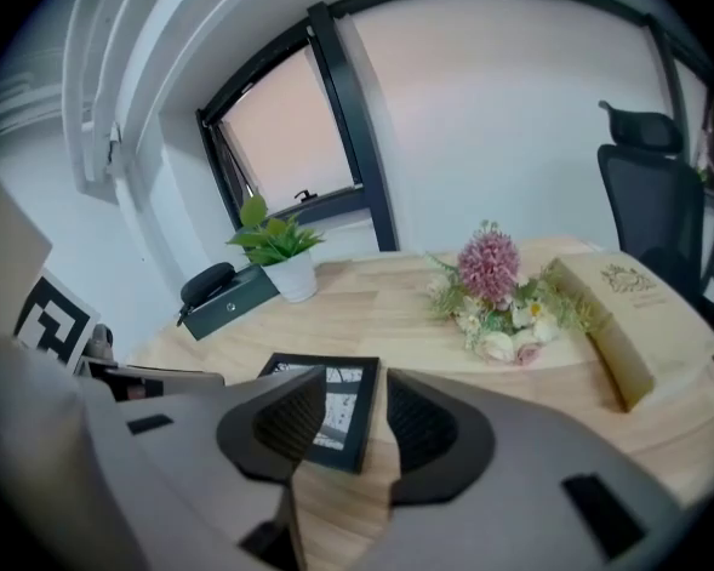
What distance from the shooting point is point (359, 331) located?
25.4 centimetres

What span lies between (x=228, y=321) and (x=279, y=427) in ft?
1.388

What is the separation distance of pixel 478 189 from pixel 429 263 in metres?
0.500

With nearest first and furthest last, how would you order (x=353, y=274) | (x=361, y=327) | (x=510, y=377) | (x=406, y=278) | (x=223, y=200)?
(x=510, y=377) → (x=361, y=327) → (x=406, y=278) → (x=353, y=274) → (x=223, y=200)

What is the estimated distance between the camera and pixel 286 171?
896 mm

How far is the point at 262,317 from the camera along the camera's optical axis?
14.57 inches

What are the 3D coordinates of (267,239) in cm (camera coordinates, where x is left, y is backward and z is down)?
(16.9, -31.8, -8.6)

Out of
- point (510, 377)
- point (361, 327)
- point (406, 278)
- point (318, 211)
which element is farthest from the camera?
point (318, 211)

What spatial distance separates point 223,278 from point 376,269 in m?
0.391

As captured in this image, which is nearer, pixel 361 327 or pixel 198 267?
pixel 361 327

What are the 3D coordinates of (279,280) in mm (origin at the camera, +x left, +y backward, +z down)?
(154, -347, -9)

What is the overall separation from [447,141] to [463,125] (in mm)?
87

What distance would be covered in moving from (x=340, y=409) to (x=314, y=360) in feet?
0.244

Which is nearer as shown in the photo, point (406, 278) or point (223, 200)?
point (406, 278)

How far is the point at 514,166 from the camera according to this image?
482 mm

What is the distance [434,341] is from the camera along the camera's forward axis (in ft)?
0.659

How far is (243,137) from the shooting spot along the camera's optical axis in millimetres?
815

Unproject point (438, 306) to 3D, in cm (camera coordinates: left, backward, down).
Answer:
(-11.7, -24.9, 3.0)

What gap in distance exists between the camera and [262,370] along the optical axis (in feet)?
0.715

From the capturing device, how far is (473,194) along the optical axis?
594 millimetres

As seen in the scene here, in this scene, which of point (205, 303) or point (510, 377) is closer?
point (510, 377)

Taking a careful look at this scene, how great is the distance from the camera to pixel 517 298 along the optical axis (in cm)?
15.4

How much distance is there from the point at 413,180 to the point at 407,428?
77.5cm
